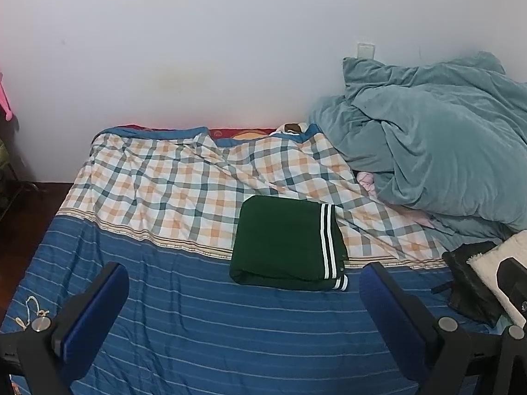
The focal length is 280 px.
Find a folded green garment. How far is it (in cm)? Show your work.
Pixel: (287, 244)
Edge pixels: (234, 238), (346, 250)
Apparent size = sqrt((346 - 234)^2 + (250 - 238)^2) = 113 px
Real size: about 30.3 cm
Distance = focal length * real size / apparent size = 280 * 30.3 / 113 = 75.1 cm
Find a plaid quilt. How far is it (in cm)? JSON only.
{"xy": [167, 181], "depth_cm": 98.5}
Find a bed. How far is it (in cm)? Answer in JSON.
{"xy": [194, 353], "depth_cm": 55.1}
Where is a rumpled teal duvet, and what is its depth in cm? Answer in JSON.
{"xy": [449, 144], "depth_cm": 63.7}
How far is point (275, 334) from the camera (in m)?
0.58
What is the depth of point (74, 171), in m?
1.46
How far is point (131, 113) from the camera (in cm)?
121.2
